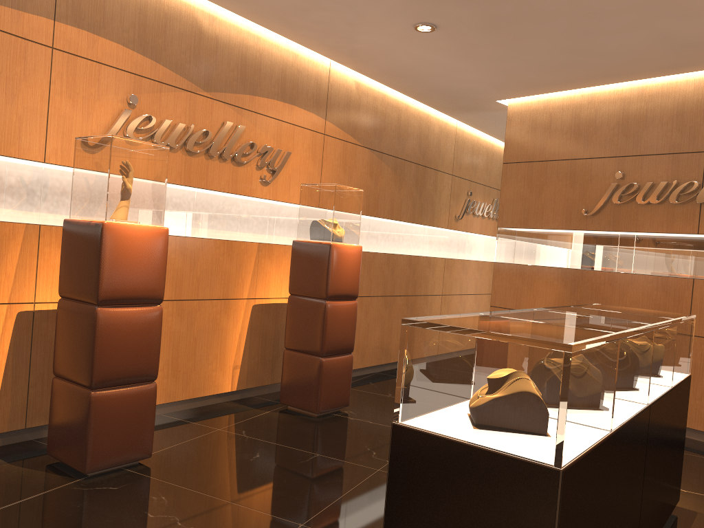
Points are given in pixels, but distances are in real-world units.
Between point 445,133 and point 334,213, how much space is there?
3543 millimetres

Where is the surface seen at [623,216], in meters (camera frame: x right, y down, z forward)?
(2.68, -0.46, 6.02)

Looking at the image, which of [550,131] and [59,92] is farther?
[550,131]

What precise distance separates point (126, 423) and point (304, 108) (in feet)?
11.3

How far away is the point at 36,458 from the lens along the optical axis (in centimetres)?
378

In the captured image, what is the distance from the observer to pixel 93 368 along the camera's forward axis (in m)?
3.50

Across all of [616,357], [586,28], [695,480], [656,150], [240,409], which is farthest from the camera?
[656,150]

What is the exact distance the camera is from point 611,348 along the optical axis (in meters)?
2.18

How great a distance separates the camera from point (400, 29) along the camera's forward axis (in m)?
5.07

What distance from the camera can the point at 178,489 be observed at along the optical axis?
11.5 ft

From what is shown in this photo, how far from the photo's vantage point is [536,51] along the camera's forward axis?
210 inches

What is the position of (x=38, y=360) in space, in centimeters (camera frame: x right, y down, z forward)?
(-208, 64, 404)

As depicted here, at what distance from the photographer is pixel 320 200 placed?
527 cm

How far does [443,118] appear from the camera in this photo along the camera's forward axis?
808cm

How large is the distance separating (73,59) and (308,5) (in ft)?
5.80

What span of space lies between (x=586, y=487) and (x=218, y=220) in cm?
385

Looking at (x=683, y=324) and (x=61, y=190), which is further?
(x=61, y=190)

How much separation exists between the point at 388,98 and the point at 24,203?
14.1 ft

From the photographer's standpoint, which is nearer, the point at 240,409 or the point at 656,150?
the point at 240,409

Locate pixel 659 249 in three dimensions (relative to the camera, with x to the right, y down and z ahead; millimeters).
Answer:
(2905, -133, 5756)

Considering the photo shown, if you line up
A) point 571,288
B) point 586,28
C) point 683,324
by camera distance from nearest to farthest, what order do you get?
point 683,324 → point 586,28 → point 571,288

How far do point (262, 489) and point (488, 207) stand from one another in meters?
6.75

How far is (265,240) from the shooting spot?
5638 millimetres
